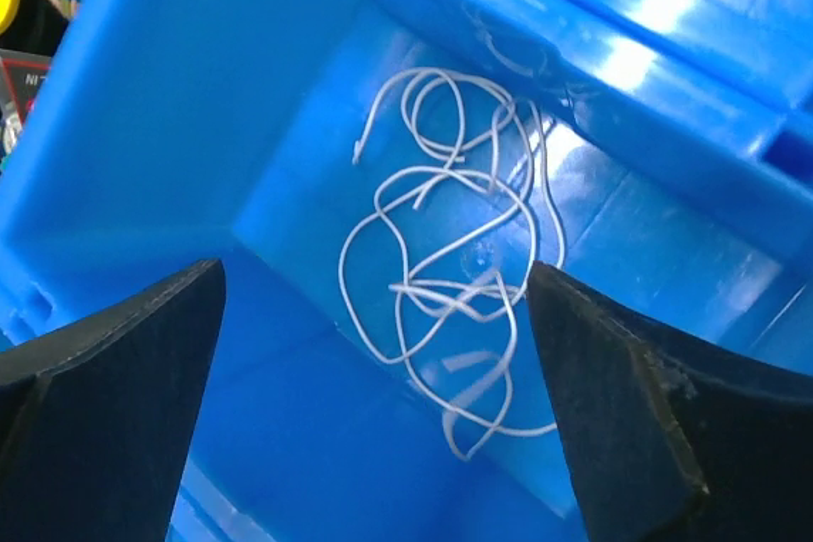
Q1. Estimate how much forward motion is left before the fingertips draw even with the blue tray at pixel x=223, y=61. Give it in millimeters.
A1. around 86 millimeters

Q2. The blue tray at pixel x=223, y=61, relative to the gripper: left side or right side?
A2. left

